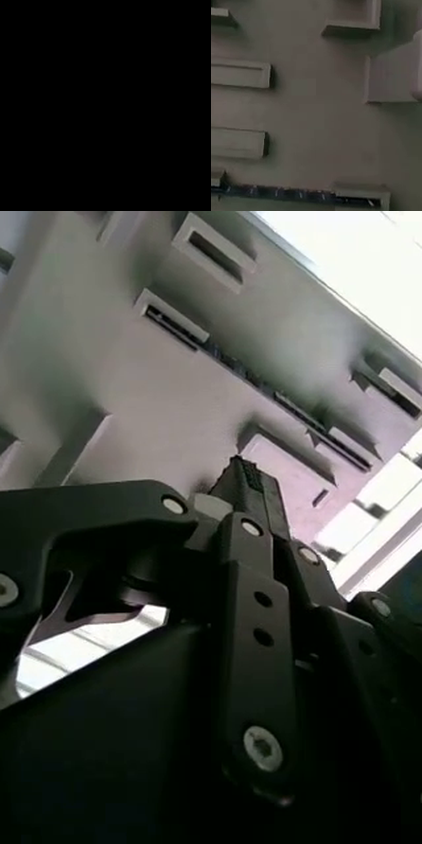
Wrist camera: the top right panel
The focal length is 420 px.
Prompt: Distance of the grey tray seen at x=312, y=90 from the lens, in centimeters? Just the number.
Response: 29.5

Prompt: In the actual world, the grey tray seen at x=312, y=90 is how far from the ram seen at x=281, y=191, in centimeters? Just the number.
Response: 7.2

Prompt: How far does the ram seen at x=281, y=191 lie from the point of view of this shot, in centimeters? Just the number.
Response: 28.3

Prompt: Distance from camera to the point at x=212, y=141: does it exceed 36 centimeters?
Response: no

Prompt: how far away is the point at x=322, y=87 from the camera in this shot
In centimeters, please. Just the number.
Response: 29.6

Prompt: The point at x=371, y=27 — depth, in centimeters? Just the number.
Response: 25.9

